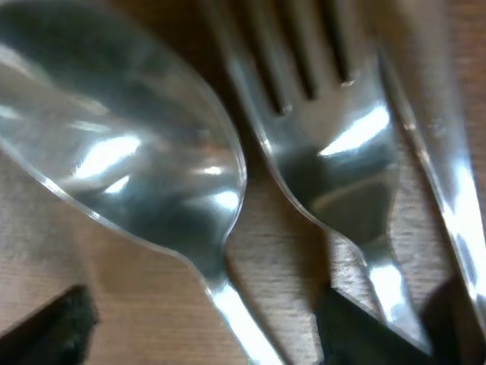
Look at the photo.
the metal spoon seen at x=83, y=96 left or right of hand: left
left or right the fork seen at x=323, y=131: right
